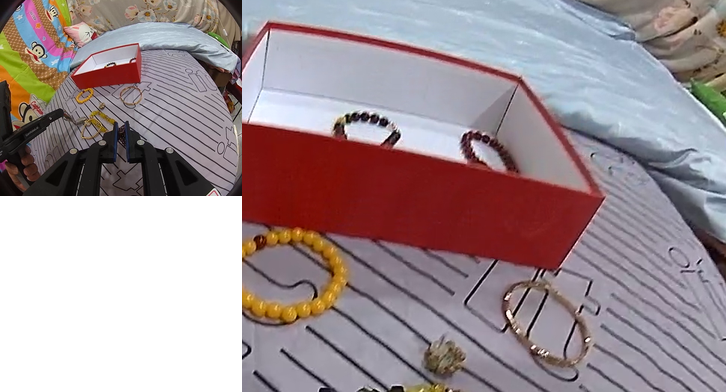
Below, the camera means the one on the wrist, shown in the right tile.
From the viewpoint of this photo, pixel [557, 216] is 28 cm away.
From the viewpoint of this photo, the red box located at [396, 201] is 25 cm away.
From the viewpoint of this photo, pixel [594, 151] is 52 cm away.
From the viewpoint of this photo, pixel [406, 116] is 41 cm away.
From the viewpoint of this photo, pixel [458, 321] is 24 cm away.
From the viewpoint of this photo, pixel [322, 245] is 24 cm away.
